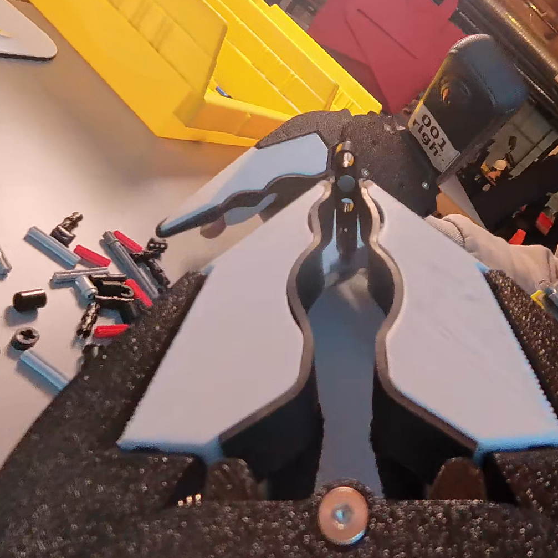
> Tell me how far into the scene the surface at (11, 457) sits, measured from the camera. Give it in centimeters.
7.6 centimeters
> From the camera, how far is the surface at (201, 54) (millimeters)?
305 millimeters
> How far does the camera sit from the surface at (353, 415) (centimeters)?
26.1 centimeters
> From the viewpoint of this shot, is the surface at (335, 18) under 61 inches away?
Yes
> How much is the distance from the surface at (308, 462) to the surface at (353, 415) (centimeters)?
5.6 centimeters
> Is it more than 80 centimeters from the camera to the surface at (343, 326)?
No
